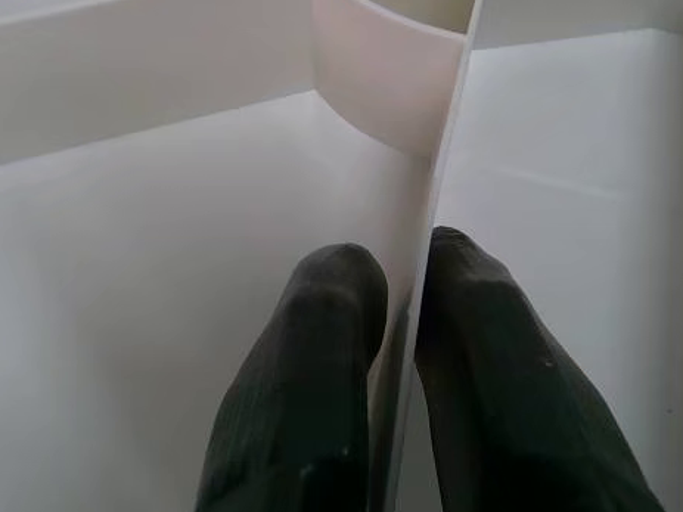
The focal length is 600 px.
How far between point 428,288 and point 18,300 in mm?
91

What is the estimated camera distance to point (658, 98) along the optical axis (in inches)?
5.49

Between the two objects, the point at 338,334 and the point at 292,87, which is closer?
the point at 338,334

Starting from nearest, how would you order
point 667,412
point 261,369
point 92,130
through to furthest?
1. point 261,369
2. point 667,412
3. point 92,130

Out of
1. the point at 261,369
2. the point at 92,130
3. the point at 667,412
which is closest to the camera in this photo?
the point at 261,369

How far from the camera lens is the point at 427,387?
0.251 feet

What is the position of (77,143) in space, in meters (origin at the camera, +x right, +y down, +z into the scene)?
(-0.060, -0.025, 0.134)

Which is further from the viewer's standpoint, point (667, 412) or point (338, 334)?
point (667, 412)

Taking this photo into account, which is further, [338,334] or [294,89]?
[294,89]

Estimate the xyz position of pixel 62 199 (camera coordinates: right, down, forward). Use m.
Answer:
(-0.063, -0.013, 0.133)

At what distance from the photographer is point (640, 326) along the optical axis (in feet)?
0.379

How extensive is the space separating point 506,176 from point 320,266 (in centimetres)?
6.4

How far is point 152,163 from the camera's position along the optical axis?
135mm

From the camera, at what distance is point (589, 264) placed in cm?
12.0

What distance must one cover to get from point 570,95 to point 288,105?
66 mm

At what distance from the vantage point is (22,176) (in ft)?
0.444

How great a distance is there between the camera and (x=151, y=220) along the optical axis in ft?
0.433

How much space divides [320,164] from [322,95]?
0.058ft

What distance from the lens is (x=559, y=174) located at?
13.0 centimetres

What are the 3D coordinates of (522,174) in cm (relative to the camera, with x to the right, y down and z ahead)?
(4.0, -1.8, 13.0)

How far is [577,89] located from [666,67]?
0.079 ft

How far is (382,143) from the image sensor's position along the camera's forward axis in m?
0.136
